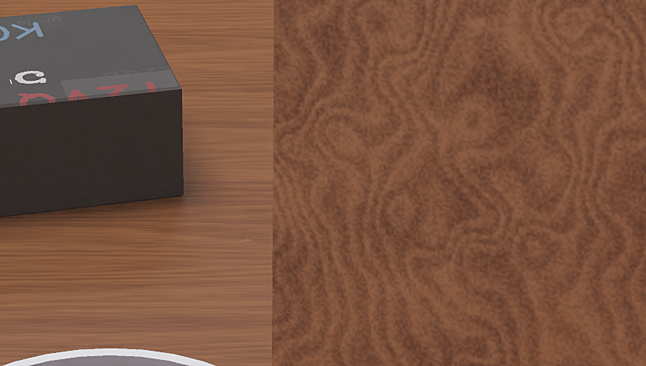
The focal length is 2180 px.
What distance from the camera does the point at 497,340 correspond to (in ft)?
1.121

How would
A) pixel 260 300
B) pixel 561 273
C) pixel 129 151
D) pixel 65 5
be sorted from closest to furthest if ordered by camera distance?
pixel 561 273
pixel 260 300
pixel 129 151
pixel 65 5

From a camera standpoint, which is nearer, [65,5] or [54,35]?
[54,35]

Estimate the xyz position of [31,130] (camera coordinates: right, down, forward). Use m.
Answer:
(-0.095, -0.017, 0.706)

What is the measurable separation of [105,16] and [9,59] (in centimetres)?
4.8

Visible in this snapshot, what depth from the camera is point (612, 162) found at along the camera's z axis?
31.8cm

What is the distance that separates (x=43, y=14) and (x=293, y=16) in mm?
440

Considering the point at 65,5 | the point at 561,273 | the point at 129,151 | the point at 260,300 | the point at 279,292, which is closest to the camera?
the point at 561,273

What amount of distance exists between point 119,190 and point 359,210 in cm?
38.6

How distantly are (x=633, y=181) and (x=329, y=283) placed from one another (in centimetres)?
6.0

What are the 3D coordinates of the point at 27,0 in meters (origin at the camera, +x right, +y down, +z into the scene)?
(-0.120, -0.074, 0.883)

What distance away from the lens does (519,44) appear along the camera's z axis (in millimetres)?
318

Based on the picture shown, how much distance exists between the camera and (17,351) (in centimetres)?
64.4

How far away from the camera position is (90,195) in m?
0.722

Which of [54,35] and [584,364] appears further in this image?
[54,35]

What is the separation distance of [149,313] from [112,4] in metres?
0.246

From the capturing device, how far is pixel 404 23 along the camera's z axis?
32.7 centimetres

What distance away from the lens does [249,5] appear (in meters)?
0.881

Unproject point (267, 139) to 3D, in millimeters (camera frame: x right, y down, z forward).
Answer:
(-20, -15, 772)

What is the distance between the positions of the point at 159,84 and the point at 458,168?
1.283 ft

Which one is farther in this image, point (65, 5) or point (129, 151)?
point (65, 5)

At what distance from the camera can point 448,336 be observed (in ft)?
1.136

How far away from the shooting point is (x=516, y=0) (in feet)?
1.035
